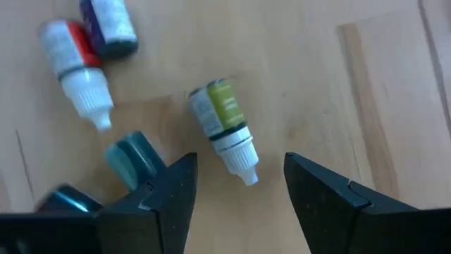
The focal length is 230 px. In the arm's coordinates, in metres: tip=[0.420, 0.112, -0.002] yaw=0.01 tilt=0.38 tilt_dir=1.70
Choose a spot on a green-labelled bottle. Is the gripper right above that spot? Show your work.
Green-labelled bottle: pixel (224, 127)
Spot straight below the gripper: (247, 165)
Gap right in the picture: about -0.010 m
Gap up in the picture: about 0.018 m
Picture right, in the arm's axes = (cos(yaw), sin(yaw)) = (cos(0.01), sin(0.01)) = (1.000, 0.010)
Picture up, in the arm's axes = (-sin(yaw), cos(yaw)) = (-0.010, 1.000)
Move = gap right * picture right + gap up * picture up = -0.010 * (1.000, 0.010) + 0.018 * (-0.010, 1.000) = (-0.010, 0.018) m
New position = tip + move = (0.420, 0.112) + (-0.010, 0.018) = (0.410, 0.130) m
Length of the move = sqrt((-0.010)^2 + 0.018^2) = 0.021 m
Lined up (within 0.02 m)? 0.021 >= 0.02, so no
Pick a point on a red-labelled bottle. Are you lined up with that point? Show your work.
Red-labelled bottle: pixel (74, 70)
Spot straight below the gripper: (247, 165)
Gap right in the picture: about -0.072 m
Gap up in the picture: about 0.041 m
Picture right, in the arm's axes = (cos(yaw), sin(yaw)) = (cos(0.01), sin(0.01)) = (1.000, 0.010)
Picture up, in the arm's axes = (-sin(yaw), cos(yaw)) = (-0.010, 1.000)
Move = gap right * picture right + gap up * picture up = -0.072 * (1.000, 0.010) + 0.041 * (-0.010, 1.000) = (-0.072, 0.040) m
New position = tip + move = (0.420, 0.112) + (-0.072, 0.040) = (0.348, 0.152) m
Length of the move = sqrt((-0.072)^2 + 0.040^2) = 0.082 m
Lined up (within 0.02 m)? 0.082 >= 0.02, so no
